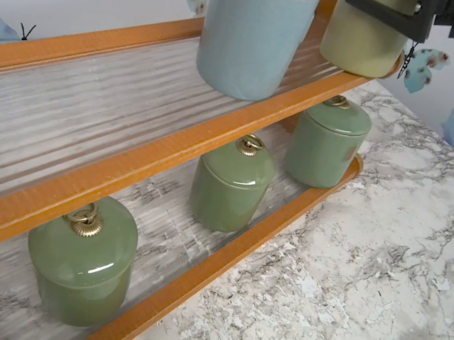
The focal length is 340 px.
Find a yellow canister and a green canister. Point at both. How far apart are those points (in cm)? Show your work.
Yellow canister: at (361, 46), depth ~ 32.8 cm
Green canister: at (82, 249), depth ~ 21.9 cm
Difference across the image ~ 29.3 cm
Depth difference = 32.8 - 21.9 = 10.9 cm
Straight-line distance = sqrt(difference across the image**2 + depth difference**2) = sqrt(29.3**2 + 10.9**2) = 31.3 cm
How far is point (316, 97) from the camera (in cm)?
29.9
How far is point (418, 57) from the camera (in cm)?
73.0
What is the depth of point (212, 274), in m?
0.318
